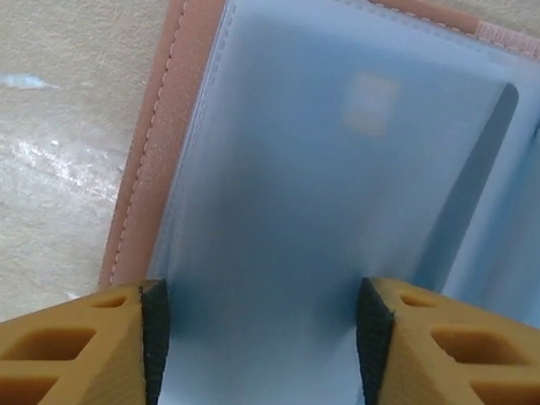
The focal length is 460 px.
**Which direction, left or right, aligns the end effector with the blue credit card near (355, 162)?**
Right

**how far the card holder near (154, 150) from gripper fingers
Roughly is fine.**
40 millimetres

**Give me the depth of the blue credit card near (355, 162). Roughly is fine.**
88 millimetres

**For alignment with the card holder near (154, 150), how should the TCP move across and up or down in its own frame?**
24 millimetres left, then 24 millimetres up

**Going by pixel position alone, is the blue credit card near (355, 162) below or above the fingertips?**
Above

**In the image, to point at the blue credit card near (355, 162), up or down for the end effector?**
Up

